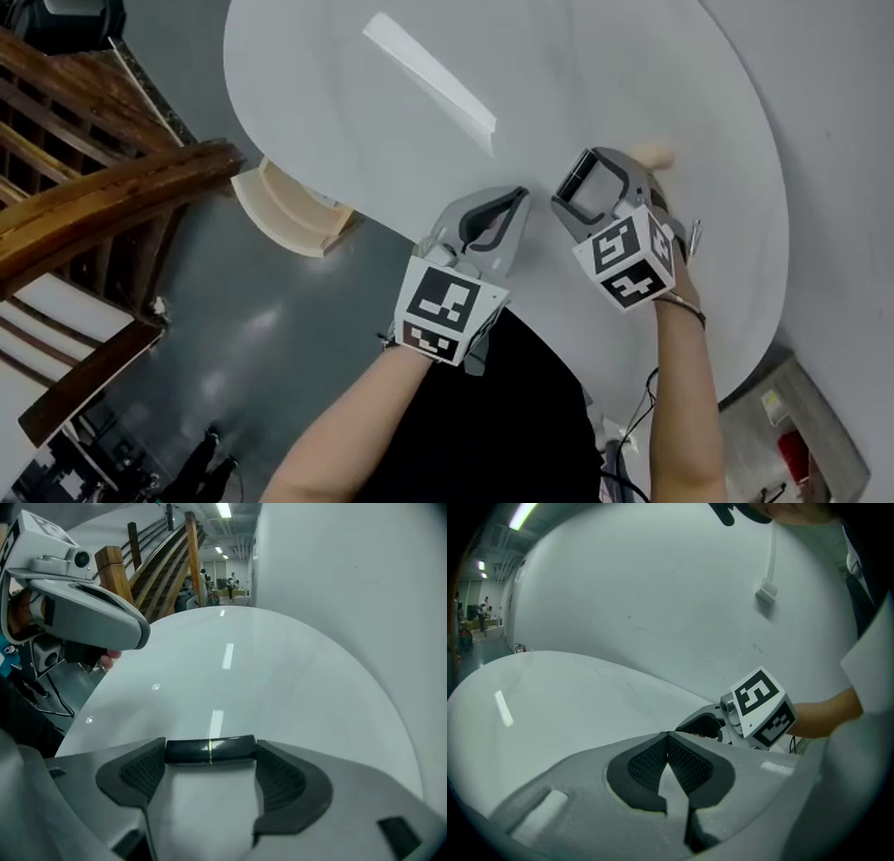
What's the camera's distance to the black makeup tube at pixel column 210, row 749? 91 millimeters
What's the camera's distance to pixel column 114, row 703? 149 millimeters
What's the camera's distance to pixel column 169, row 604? 1563 millimeters
